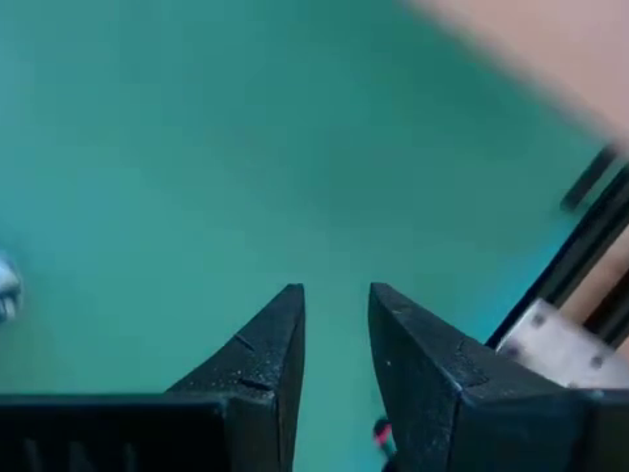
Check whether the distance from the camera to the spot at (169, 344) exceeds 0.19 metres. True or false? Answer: true
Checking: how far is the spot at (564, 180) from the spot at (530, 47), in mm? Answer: ~178 millimetres
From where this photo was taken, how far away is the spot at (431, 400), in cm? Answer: ~6.8 centimetres
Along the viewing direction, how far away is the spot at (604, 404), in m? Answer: ~0.036 metres
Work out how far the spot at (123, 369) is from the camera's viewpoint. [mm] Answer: ~394 millimetres
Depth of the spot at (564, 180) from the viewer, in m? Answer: ~0.334 metres
